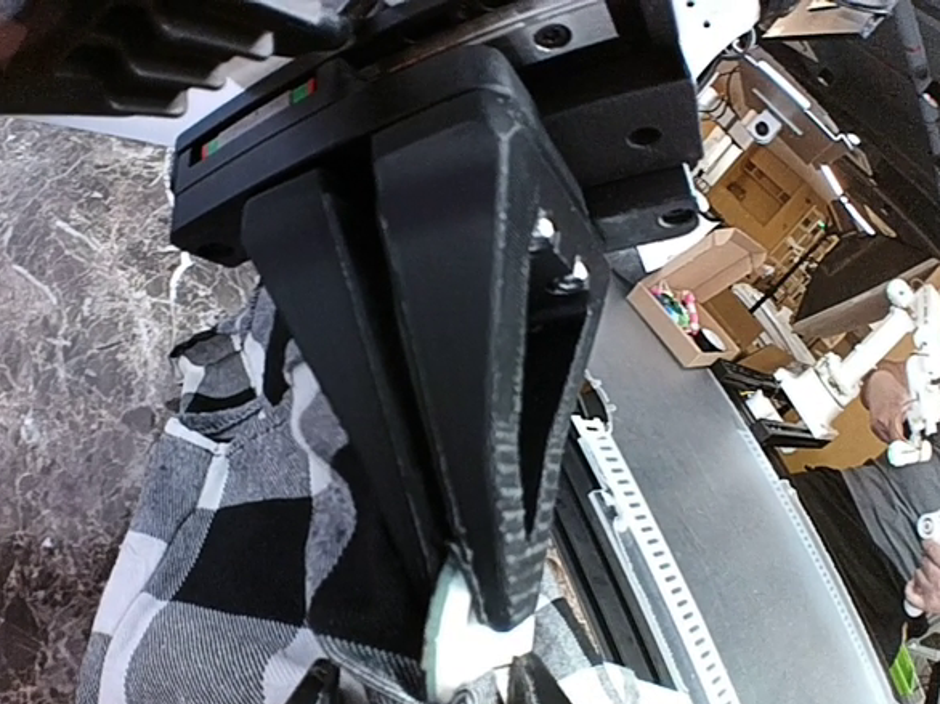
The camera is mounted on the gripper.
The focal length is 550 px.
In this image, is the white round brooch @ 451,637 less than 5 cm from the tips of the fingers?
yes

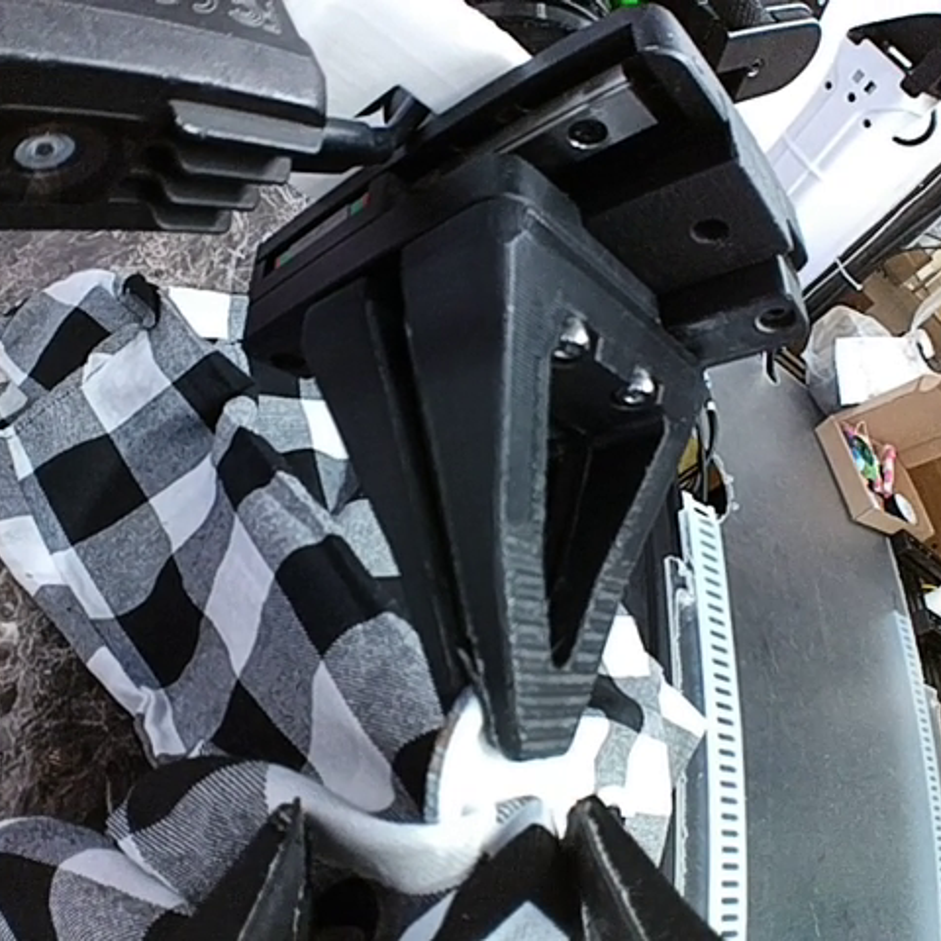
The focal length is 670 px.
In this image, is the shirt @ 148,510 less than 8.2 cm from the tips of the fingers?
no

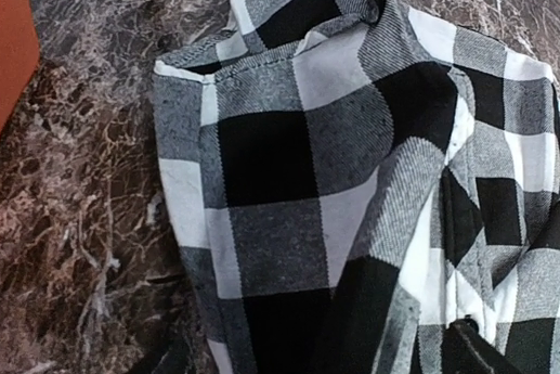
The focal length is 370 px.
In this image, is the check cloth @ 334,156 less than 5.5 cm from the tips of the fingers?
no

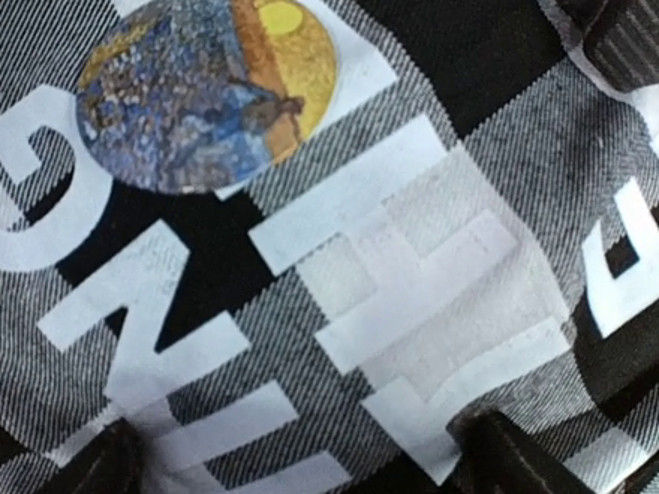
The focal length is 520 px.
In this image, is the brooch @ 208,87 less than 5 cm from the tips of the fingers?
no

